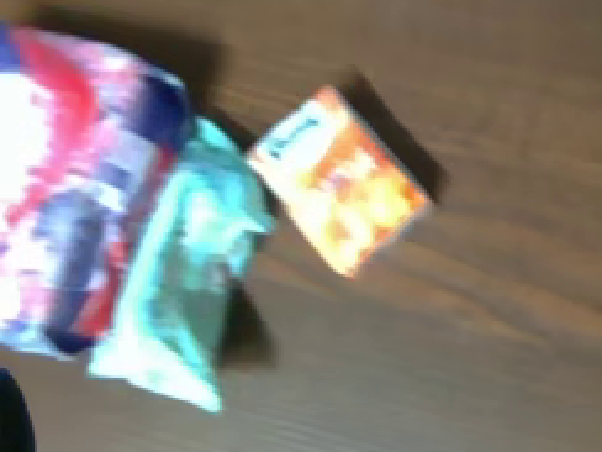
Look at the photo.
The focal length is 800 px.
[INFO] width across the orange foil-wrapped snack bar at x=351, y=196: 2.0 inches
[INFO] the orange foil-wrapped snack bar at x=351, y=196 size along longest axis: 2.9 inches
